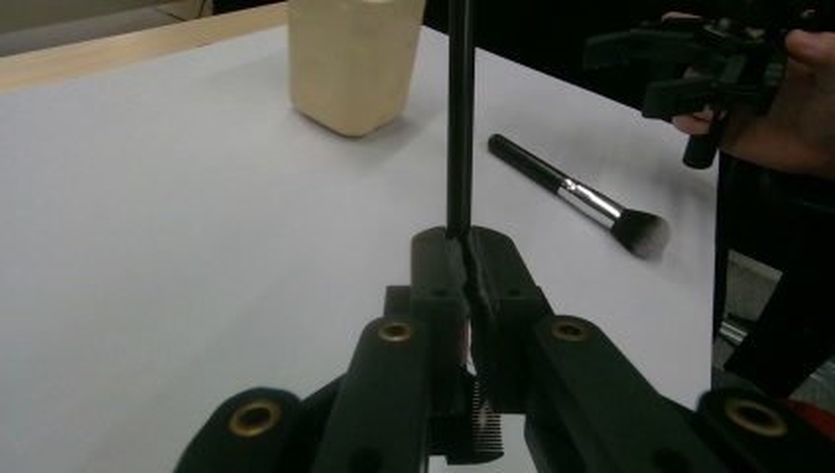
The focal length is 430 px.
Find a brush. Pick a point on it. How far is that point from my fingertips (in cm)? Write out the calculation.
Where the fingertips would meet: pixel (454, 265), depth ≈ 11.4 cm
Brush: pixel (581, 194), depth ≈ 33.6 cm
Forward = object depth − fingertip depth = 33.6 − 11.4 = 22.2 cm
Right of the fingertips ≈ 11.9 cm
Down from the fingertips ≈ -4.1 cm
Distance = √(forward² + right² + down²) = √(22.2² + 11.9² + (-4.1)²) = 25.5 cm
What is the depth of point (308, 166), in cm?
31.3
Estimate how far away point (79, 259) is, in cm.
22.0
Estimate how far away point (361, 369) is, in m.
0.063
